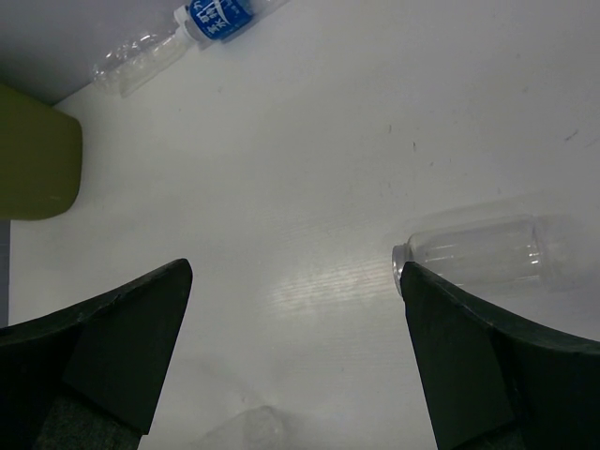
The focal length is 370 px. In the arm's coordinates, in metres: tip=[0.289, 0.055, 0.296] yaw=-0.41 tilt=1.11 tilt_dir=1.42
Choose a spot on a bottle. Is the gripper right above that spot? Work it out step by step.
Bottle: pixel (519, 253)
Where the gripper would land: (424, 282)
Error right in the image ≈ 0.091 m
Error up in the image ≈ 0.026 m
Image right, in the arm's axes = (cos(yaw), sin(yaw)) = (cos(-0.41), sin(-0.41)) = (0.917, -0.399)
Image up, in the arm's axes = (-sin(yaw), cos(yaw)) = (0.399, 0.917)
Move = error right · image right + error up · image up = 0.091 · (0.917, -0.399) + 0.026 · (0.399, 0.917) = (0.094, -0.012) m
New position = tip + move = (0.289, 0.055) + (0.094, -0.012) = (0.383, 0.043) m
Length of the move = √(0.094² + (-0.012)²) = 0.095 m
Lined up (within 0.02 m)? 0.095 ≥ 0.02, so no
